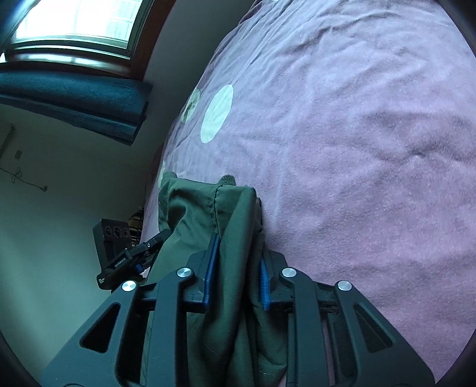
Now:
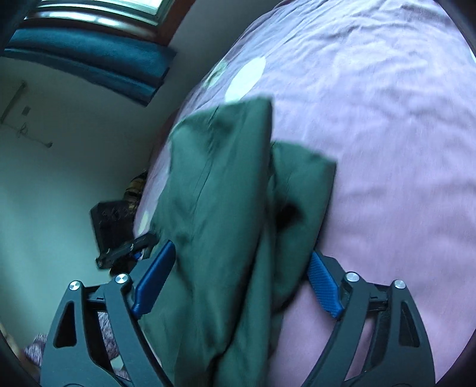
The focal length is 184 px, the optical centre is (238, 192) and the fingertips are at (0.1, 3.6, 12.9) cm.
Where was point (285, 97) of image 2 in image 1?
[256, 136]
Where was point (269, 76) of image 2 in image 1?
[238, 108]
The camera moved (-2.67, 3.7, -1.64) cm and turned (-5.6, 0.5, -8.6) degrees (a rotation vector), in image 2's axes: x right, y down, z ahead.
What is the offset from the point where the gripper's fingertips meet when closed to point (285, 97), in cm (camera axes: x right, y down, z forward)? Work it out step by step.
Match in image 1: (256, 136)
Lens distortion: too large to triangulate
Estimated depth ≈ 17.1 cm
Right of the camera ≈ 4.9 cm
Down from the camera ≈ -10.0 cm
From the fingertips = (right, down, depth) - fingertips = (4.9, -10.0, 17.1) - (0.1, 3.6, 12.9) = (4.8, -13.6, 4.2) cm
Is that point where the fingertips would close? no
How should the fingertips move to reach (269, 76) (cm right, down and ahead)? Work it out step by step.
Match in image 1: (238, 108)
Lens distortion: too large to triangulate
Estimated depth ≈ 20.7 cm
Right of the camera ≈ 4.1 cm
Down from the camera ≈ -15.5 cm
From the fingertips = (right, down, depth) - fingertips = (4.1, -15.5, 20.7) - (0.1, 3.6, 12.9) = (4.0, -19.1, 7.8) cm
Is that point where the fingertips would close? no
